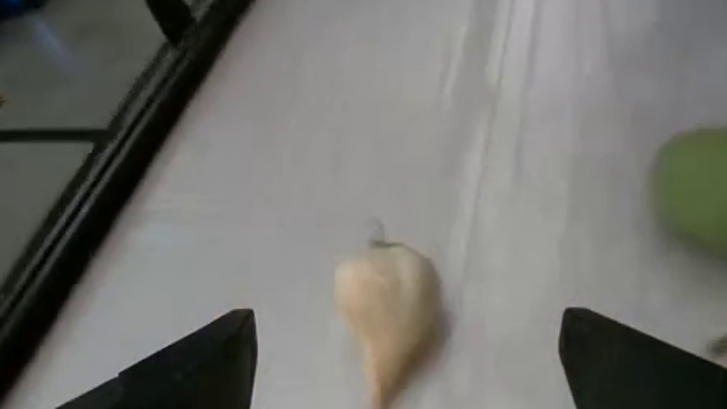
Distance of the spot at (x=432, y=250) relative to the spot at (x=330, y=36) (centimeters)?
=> 20.5
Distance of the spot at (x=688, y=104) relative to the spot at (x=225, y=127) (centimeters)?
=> 27.1
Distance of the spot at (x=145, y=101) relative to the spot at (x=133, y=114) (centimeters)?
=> 1.3
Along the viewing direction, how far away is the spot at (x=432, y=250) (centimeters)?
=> 25.7
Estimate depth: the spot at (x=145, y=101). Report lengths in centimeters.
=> 37.9
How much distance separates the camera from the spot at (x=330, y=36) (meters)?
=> 0.393
